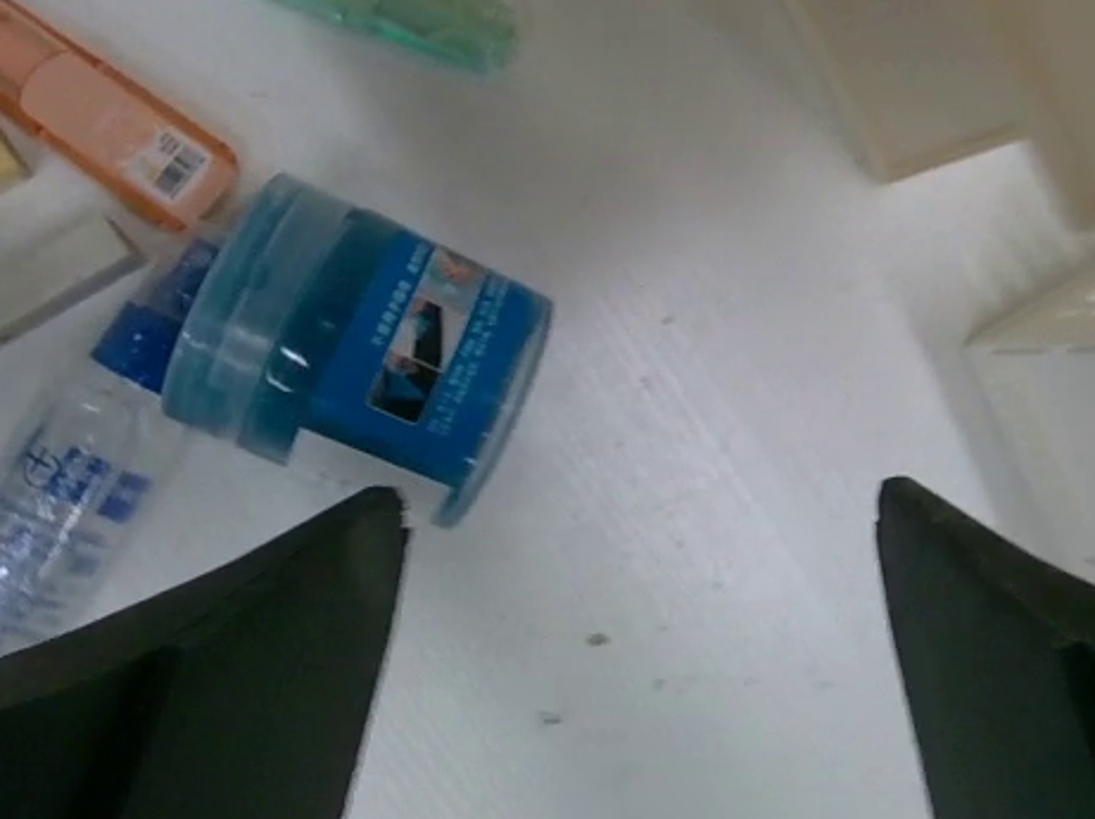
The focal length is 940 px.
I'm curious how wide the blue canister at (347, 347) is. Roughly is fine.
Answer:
0.07 meters
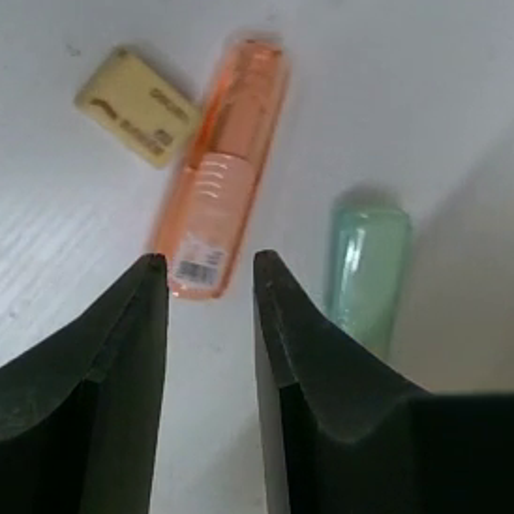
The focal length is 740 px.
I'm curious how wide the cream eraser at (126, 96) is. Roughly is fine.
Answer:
0.02 meters
